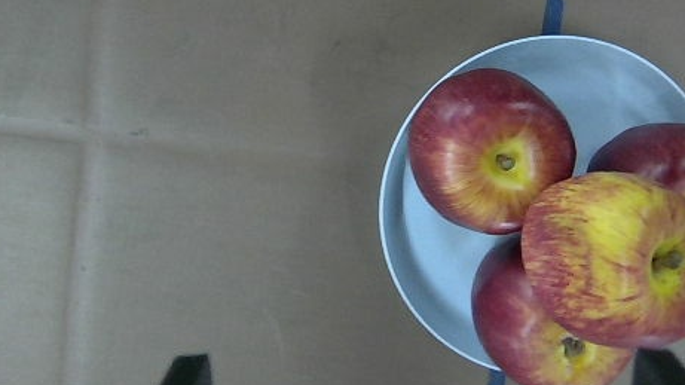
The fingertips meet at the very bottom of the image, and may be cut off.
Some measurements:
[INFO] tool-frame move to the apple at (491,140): right by 1.6 in, up by 1.4 in, forward by 5.8 in
